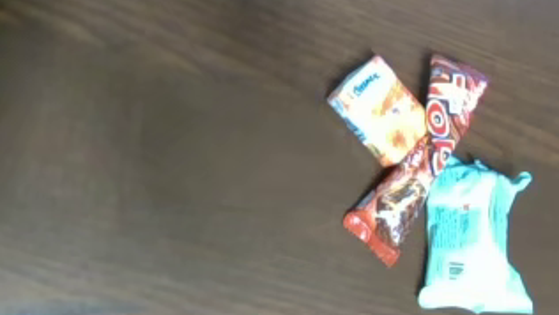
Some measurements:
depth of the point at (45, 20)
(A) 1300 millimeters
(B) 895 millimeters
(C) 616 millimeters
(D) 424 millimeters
D
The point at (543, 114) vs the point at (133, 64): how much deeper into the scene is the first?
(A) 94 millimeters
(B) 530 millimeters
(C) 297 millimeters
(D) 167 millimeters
A
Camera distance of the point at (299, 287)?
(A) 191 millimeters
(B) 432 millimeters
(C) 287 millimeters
B
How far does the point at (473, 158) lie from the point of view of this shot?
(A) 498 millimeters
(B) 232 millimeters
A
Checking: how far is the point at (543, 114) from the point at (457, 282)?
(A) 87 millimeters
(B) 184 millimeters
B
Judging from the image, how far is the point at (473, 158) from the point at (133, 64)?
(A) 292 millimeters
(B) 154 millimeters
A
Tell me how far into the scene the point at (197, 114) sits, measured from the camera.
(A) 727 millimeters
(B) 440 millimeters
B
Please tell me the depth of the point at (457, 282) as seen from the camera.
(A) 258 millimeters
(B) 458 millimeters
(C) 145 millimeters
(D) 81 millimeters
B
